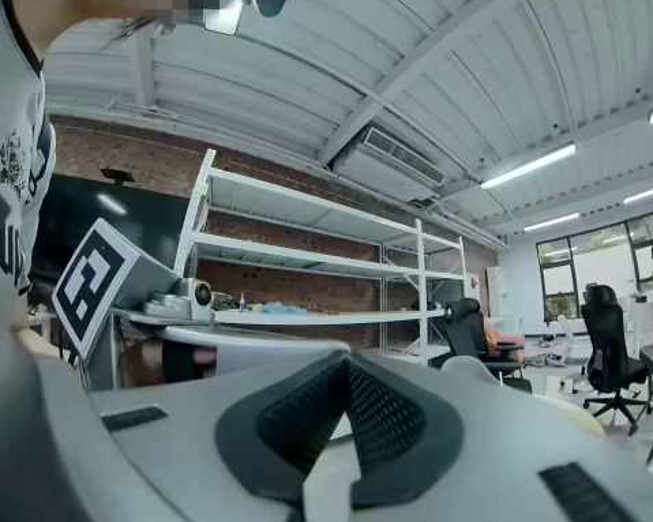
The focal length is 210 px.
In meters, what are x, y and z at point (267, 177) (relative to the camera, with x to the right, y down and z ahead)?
(-0.579, -0.790, 1.867)

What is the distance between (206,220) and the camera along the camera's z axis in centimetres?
155.8

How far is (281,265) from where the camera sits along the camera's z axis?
70.36 inches

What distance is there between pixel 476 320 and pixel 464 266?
27.95 inches

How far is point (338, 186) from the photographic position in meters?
2.256

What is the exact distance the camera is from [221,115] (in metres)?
1.662

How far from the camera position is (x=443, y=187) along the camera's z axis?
2.626 m

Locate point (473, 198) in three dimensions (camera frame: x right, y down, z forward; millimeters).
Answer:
(2480, -1035, 2844)

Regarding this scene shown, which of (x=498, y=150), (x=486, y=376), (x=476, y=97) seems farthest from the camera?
(x=498, y=150)

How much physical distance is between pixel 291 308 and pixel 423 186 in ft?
6.644

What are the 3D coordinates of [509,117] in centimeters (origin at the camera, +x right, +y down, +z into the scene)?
(178.3, -139.9, 126.7)

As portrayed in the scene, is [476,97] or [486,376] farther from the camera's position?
[476,97]

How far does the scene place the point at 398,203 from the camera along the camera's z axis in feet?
8.215

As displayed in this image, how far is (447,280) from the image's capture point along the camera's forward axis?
8.170 feet

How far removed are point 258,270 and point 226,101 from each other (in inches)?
62.39

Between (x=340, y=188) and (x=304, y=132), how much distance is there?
2.387 ft

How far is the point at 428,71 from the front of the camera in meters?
1.095

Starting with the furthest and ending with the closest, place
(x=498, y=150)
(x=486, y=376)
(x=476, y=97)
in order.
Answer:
(x=498, y=150), (x=476, y=97), (x=486, y=376)

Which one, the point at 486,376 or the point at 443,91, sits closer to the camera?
the point at 486,376

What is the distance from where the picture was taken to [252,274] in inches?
67.12

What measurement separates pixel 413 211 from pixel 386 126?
4.534 ft

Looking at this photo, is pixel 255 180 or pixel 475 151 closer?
pixel 255 180

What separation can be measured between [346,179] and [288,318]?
1.650 m
